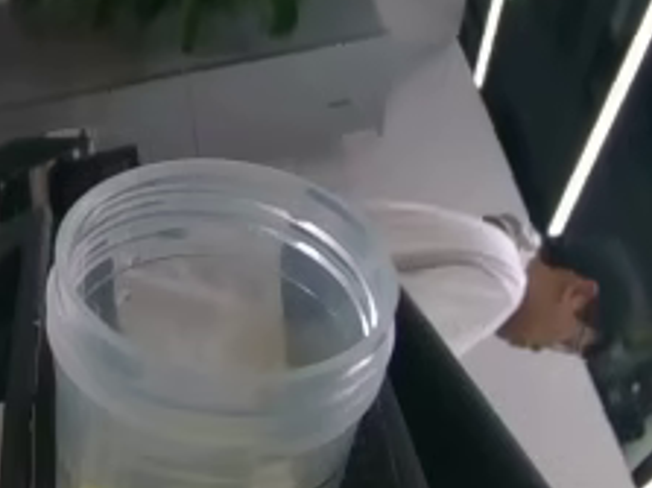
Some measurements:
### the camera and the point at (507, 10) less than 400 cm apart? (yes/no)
no

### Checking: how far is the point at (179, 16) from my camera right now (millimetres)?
Close to 3125 mm.

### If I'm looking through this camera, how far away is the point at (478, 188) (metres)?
3.786 m or so.

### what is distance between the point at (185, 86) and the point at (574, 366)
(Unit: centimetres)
Close to 162.4 cm.

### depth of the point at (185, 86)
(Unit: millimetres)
It's about 3347 mm away.

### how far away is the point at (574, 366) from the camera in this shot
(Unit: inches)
The point at (574, 366) sits about 135.1 in away.

